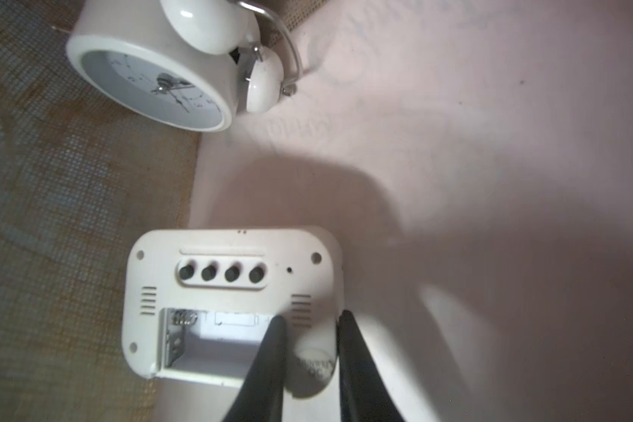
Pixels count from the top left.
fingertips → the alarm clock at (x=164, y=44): 11 centimetres.
